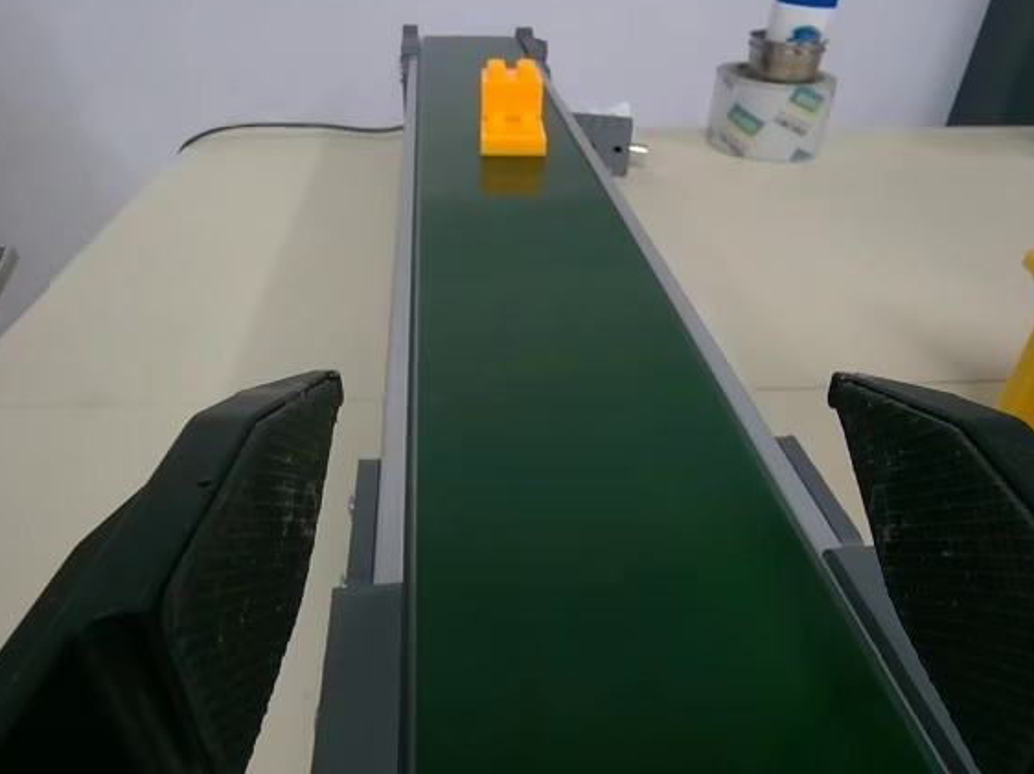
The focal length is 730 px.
The camera sees the block at a depth of 0.34 m.
In reality, the block is 0.03 m wide.
